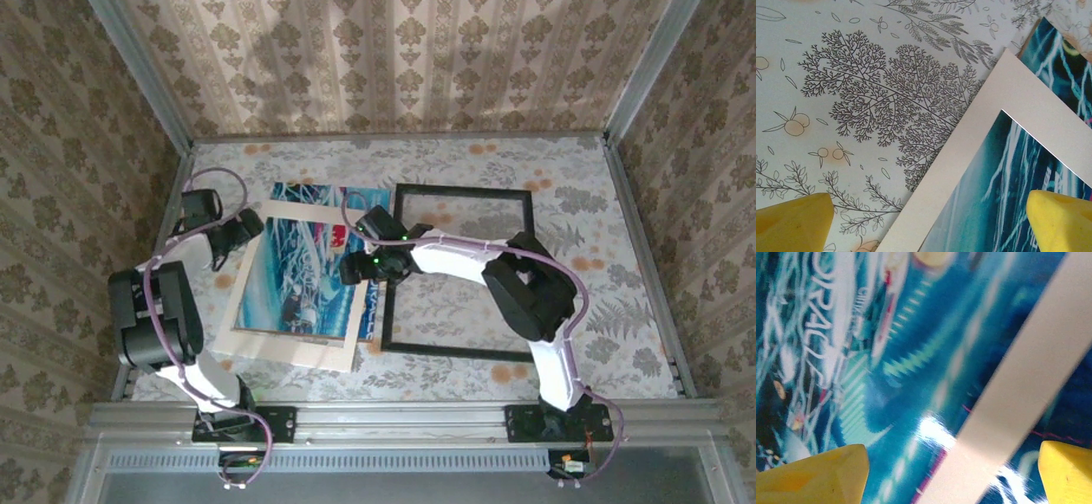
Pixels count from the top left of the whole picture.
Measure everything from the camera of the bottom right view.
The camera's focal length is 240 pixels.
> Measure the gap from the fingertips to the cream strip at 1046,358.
Around 0.053 m
